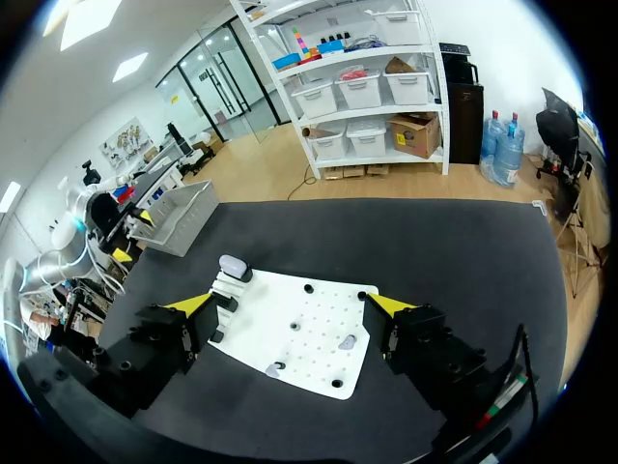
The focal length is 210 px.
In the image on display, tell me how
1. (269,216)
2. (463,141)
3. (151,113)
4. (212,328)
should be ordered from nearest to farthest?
(212,328)
(269,216)
(463,141)
(151,113)

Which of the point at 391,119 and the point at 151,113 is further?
the point at 151,113

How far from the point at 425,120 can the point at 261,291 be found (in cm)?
151.2

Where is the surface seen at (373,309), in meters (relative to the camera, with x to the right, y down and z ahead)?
(0.038, 0.042, 0.091)

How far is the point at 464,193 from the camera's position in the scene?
1105mm

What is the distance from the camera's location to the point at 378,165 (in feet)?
5.185

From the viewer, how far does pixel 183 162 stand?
10.866ft

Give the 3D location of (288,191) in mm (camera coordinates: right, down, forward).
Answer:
(-84, -311, 1871)

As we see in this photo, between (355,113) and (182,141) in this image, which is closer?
(355,113)

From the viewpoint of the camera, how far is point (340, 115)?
1268mm

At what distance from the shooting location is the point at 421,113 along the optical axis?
111.4 centimetres

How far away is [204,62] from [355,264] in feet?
14.658

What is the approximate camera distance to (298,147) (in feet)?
8.007

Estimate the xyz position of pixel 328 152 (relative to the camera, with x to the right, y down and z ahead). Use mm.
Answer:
(262, -611, 1617)

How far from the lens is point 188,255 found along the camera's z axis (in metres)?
0.483

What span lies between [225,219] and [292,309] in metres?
0.334

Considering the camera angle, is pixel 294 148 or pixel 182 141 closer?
pixel 294 148

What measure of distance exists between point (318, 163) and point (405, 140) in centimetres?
77.0

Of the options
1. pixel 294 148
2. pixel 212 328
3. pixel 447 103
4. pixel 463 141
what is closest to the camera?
pixel 212 328

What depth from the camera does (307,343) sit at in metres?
0.238

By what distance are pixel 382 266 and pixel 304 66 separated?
134.1 cm

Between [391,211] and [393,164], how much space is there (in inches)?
59.54

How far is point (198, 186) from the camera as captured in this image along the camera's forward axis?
0.598 m
